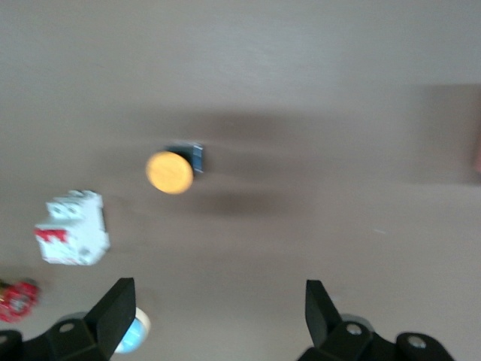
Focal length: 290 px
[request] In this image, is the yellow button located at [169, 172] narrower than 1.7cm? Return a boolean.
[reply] false
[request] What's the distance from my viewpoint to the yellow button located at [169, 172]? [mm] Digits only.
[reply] 267
